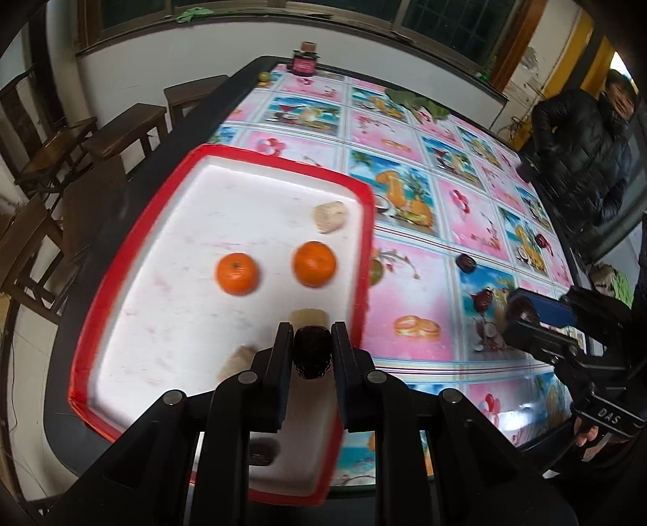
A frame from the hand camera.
Q: Under 2 inches from the camera, the dark wrinkled fruit at pixel (311, 354)?
A: No.
Q: Under 13 inches from the camera, the red-rimmed white tray at pixel (175, 270)?
A: Yes.
Q: Under 20 inches from the camera, pixel (211, 75)?
A: No.
Q: Under 3.8 inches from the camera, pixel (121, 410)?
A: No.
Q: Under 30 inches from the camera, the jar at pixel (305, 61)?
A: Yes.
Q: Under 20 inches from the camera, pixel (106, 238)?
A: Yes.
Q: Which one is closer up, pixel (263, 93) or pixel (208, 288)?
A: pixel (208, 288)
